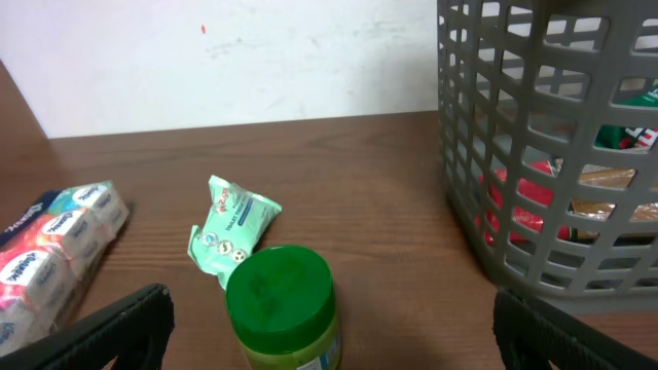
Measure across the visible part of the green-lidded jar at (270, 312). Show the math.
True size ~ 6.2 cm
Edges: (230, 317), (335, 304)
Size in the image = sqrt((335 - 230)**2 + (317 - 304)**2) = 106 px
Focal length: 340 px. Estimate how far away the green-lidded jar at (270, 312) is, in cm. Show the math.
Depth = focal length * true size / size in the image = 340 * 6.2 / 106 = 19.9 cm
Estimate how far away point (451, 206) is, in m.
0.38
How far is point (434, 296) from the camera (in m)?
0.29
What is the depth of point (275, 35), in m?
0.54
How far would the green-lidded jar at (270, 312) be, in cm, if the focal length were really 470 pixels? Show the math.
Depth = focal length * true size / size in the image = 470 * 6.2 / 106 = 27.5 cm
